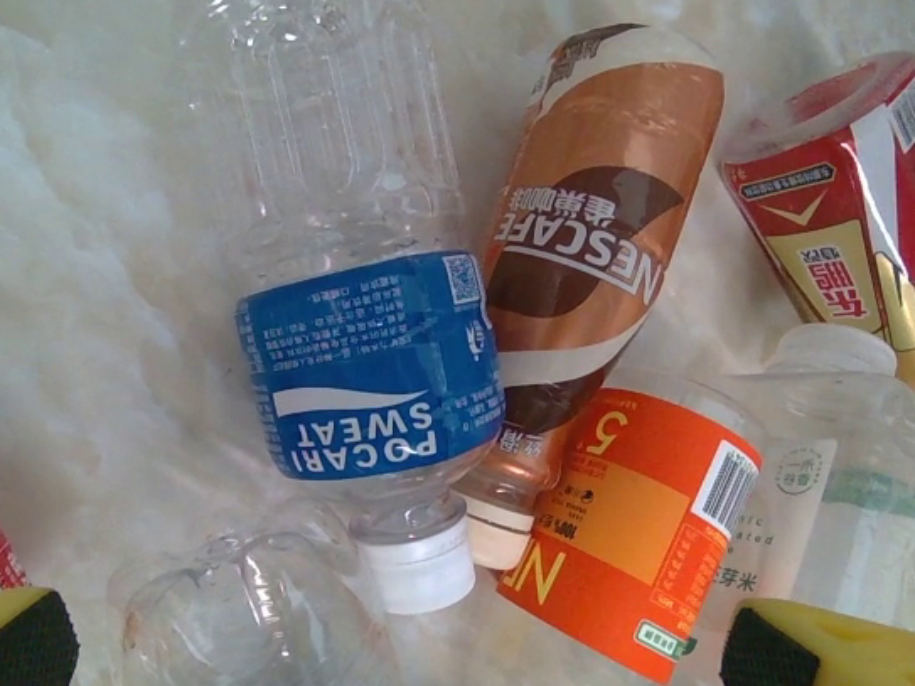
Should the robot move its gripper left or right to get away from the red-labelled bottle seen at (841,196)?
1: left
2: right
Answer: 1
For the white-capped blue-labelled bottle seen at (371,363), the stationary target, which direction must the orange-labelled bottle seen at (631,533) be moved horizontally in the image?
1: right
2: left
Answer: 2
To get the orange-labelled bottle seen at (631,533) to the red-labelled bottle seen at (841,196), which way does it have to go in the frame: down or up?
1: down
2: up
Answer: 2
Using the red-labelled bottle seen at (841,196) as the baseline, is the white-capped blue-labelled bottle seen at (371,363) closer to the camera or farther from it?
1: closer
2: farther
Answer: 1
